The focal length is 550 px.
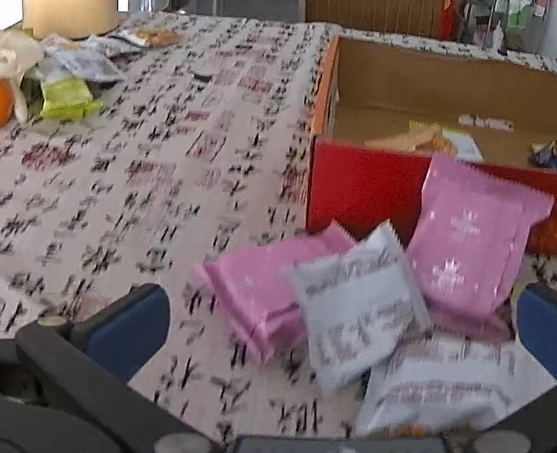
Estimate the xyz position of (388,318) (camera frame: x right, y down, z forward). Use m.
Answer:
(0.052, 0.045, 0.257)

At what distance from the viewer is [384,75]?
49.5 centimetres

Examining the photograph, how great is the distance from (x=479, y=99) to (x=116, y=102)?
1.148 feet

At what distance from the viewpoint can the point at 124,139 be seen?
433 millimetres

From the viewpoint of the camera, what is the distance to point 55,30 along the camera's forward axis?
0.629 m

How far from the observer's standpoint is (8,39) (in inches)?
18.40

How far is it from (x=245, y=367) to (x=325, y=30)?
0.592m

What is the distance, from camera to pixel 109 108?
482 millimetres

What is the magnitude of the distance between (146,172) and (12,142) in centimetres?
13.0

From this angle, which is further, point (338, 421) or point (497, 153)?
point (497, 153)

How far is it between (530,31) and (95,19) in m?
1.913

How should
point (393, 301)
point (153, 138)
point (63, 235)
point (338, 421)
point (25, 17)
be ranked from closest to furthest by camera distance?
1. point (338, 421)
2. point (393, 301)
3. point (63, 235)
4. point (153, 138)
5. point (25, 17)

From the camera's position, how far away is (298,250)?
30.0 centimetres

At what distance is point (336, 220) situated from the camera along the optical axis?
33.2 cm

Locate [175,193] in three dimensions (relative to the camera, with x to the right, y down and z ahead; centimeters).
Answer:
(-7.1, -2.2, 37.3)

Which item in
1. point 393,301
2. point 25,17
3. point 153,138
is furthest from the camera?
point 25,17

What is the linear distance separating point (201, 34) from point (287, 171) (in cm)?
36.8

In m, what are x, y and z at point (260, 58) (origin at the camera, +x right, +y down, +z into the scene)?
(-0.024, -0.198, 0.625)

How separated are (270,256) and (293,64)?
37.8 centimetres

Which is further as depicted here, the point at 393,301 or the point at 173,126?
the point at 173,126

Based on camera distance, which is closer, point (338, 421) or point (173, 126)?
point (338, 421)

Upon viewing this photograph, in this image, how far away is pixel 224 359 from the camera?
0.259 meters

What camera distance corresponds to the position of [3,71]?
1.368 ft
